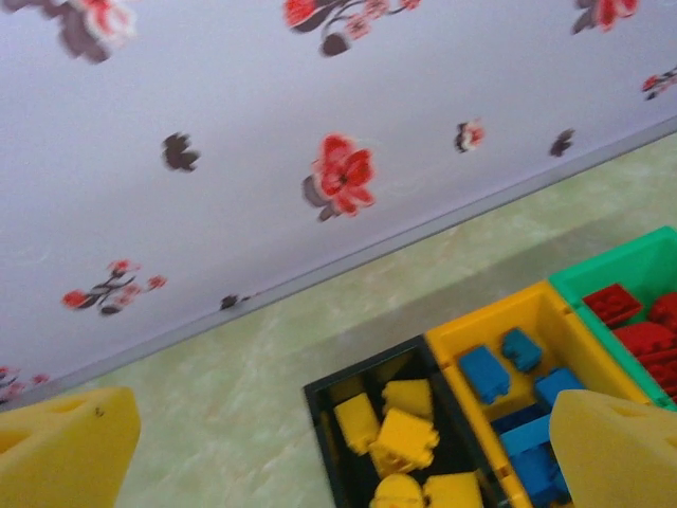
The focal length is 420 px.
Length of the straight line joining the spot at pixel (620, 479) and the spot at pixel (292, 405) (millimetres)? Leave out the unit. 409
Length of the straight line joining the spot at pixel (595, 96) and the spot at pixel (109, 323) (millimetres)? Leave out the unit. 662
Length of the straight line joining the spot at pixel (625, 123) and the spot at pixel (517, 64) (millimetres)? Leave out the unit. 224
What's the distance to the spot at pixel (620, 479) from the camera position (millimetres)? Leave out the unit. 72
distance from camera to the spot at pixel (625, 123) (millimetres)? Leave out the unit. 542
Depth of the spot at pixel (109, 323) from the viewer (millimetres)? Leave out the unit. 528
